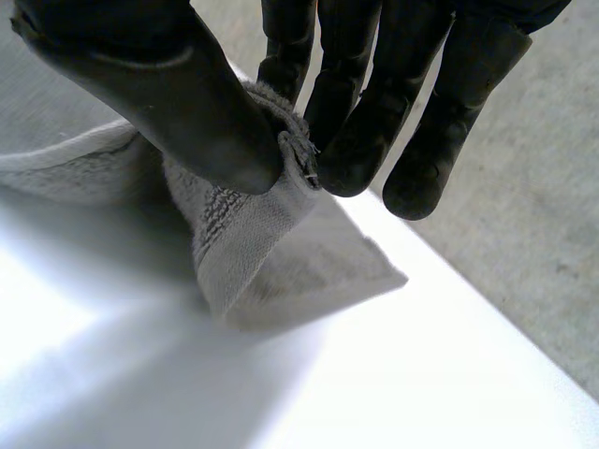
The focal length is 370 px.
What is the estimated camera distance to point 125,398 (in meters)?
0.16

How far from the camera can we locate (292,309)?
0.856 feet

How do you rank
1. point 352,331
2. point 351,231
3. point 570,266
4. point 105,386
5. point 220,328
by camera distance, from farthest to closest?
point 570,266 → point 351,231 → point 352,331 → point 220,328 → point 105,386

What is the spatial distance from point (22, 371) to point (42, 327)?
20 millimetres

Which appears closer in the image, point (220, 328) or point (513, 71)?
point (220, 328)

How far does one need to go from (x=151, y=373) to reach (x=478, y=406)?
11.23 inches

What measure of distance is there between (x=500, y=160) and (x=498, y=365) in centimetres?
28.8

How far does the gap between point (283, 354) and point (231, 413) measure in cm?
5.5

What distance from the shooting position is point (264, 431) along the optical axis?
0.598 ft

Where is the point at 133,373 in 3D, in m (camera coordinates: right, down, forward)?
(-0.074, 0.069, 0.166)

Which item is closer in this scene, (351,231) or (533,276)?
(351,231)

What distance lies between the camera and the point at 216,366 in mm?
194

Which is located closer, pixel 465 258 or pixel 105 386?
pixel 105 386

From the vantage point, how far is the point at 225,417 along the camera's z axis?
176 millimetres

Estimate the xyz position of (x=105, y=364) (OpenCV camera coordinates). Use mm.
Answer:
(-85, 63, 162)

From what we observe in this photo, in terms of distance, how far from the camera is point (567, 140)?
48.9 centimetres

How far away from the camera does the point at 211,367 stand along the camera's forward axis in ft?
0.63

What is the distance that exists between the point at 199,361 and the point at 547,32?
0.58 m

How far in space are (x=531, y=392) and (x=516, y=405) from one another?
0.203 ft

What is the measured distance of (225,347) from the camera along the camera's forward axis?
20.6cm

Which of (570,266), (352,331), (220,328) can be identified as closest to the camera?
(220,328)

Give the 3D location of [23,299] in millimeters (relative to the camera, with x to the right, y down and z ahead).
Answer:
(-121, 35, 162)

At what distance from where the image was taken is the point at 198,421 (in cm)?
16.7
